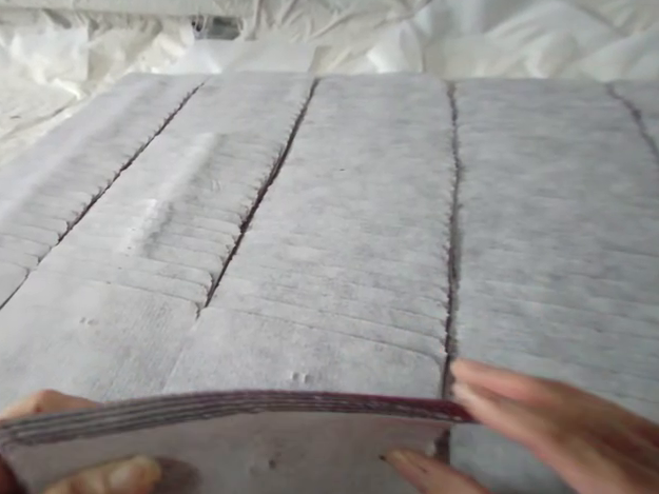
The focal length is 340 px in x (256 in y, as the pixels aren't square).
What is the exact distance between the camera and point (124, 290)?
0.23 m

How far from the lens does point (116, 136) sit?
0.37m

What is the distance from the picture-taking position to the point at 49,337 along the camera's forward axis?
193 mm

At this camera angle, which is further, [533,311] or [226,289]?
[533,311]

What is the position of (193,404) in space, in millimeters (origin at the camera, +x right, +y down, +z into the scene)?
(-43, 69, 100)

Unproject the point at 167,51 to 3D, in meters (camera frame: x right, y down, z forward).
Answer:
(-0.280, -0.461, 0.564)

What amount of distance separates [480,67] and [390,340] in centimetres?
54.3

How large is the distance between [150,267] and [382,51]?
54.7 centimetres

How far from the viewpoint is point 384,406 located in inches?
4.53

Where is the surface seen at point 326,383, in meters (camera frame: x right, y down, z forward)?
(-0.003, 0.115, 0.219)

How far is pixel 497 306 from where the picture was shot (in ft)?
0.92

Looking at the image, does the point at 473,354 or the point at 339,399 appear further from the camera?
the point at 473,354

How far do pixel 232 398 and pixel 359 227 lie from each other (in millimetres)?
232

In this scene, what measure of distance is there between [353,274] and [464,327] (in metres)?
0.08

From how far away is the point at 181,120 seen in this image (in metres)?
0.41

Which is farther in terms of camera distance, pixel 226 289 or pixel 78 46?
pixel 78 46

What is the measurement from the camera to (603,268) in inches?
12.57

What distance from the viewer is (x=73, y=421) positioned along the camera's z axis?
3.33 inches

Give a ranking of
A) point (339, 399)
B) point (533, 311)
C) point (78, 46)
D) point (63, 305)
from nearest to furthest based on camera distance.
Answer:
point (339, 399), point (63, 305), point (533, 311), point (78, 46)

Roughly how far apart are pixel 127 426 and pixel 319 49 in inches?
26.77

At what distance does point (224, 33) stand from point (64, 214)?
51.4 cm

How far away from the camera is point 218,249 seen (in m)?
0.27

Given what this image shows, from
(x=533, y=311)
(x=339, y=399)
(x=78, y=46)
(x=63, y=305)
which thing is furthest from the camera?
(x=78, y=46)
